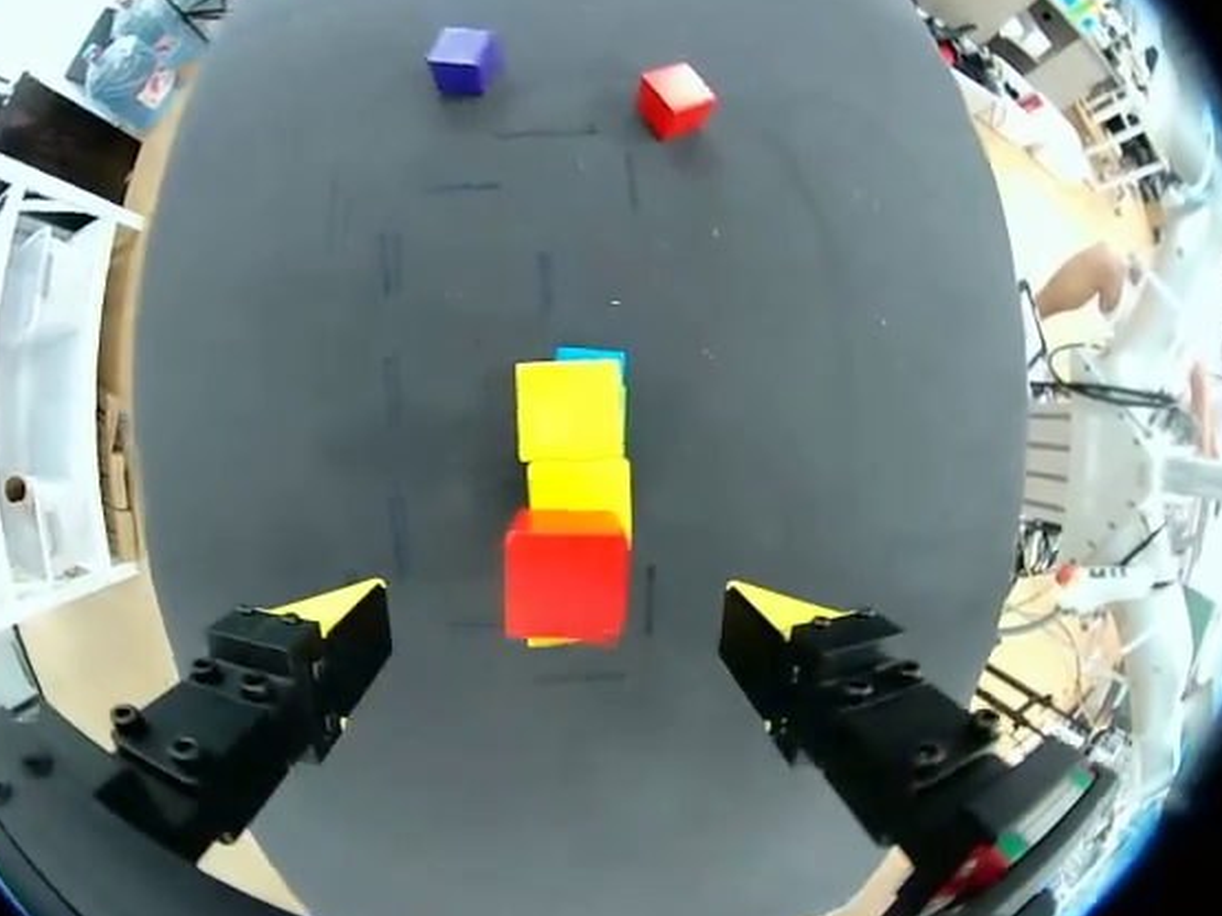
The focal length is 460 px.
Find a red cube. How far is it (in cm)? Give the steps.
Location: (564, 558)
Edge pixels: (505, 576), (628, 576)
Span in the image = 628 - 505 = 123 px
Actual span: about 3.0 cm
Distance = focal length * actual span / span in the image = 460 * 3.0 / 123 = 11.2 cm
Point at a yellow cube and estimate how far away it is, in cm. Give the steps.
Location: (569, 399)
Edge pixels: (518, 412), (624, 408)
Span in the image = sqrt((624 - 518)^2 + (412 - 408)^2) = 106 px
Actual span: about 3.2 cm
Distance = focal length * actual span / span in the image = 460 * 3.2 / 106 = 13.9 cm
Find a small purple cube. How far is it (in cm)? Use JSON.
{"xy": [467, 58], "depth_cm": 19.2}
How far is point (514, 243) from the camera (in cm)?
22.5
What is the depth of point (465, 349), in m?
0.23
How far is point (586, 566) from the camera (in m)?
0.11
